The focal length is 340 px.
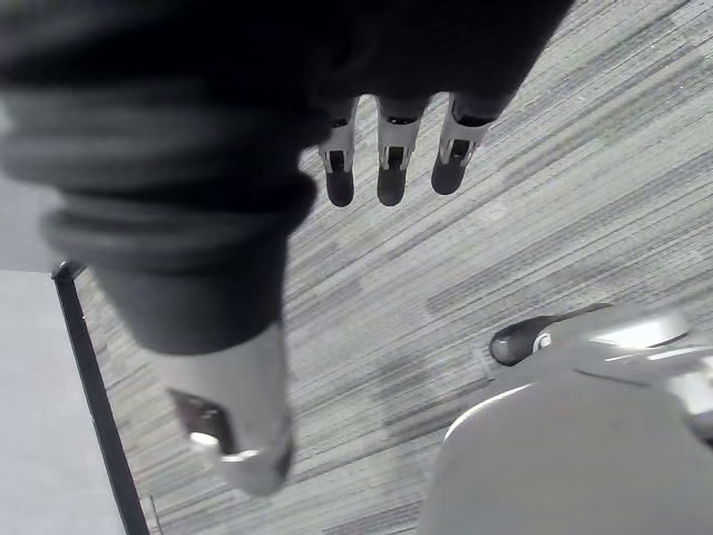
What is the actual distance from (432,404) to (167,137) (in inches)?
25.84

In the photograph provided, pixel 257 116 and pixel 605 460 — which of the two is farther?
pixel 605 460

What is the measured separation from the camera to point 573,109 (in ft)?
1.818

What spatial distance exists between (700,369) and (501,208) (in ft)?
1.321

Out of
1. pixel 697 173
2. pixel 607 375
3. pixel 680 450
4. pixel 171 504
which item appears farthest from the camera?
pixel 171 504

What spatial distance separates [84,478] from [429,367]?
94.9 cm

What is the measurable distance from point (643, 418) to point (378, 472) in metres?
0.559

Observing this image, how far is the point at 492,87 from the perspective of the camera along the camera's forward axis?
6.9 cm

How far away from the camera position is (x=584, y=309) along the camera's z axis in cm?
53.7

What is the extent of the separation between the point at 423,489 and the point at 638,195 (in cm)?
61.6

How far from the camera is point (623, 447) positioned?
7.15 inches

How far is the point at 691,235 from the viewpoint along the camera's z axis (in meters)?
0.484

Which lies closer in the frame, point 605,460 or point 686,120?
point 605,460

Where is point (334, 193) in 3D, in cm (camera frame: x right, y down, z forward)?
(-0.5, -3.8, 14.7)

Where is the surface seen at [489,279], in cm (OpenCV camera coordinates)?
(25.3, -0.1, 59.1)

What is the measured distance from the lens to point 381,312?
0.669 m

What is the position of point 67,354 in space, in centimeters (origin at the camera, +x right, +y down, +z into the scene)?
(-82.9, 22.4, 99.2)

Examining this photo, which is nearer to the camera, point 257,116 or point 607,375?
point 257,116

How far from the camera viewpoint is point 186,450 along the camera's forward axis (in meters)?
0.864

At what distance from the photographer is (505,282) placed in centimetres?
58.2

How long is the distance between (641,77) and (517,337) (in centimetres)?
45.5

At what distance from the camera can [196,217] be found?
4.6 centimetres

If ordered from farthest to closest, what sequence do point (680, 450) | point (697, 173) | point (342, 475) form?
1. point (342, 475)
2. point (697, 173)
3. point (680, 450)
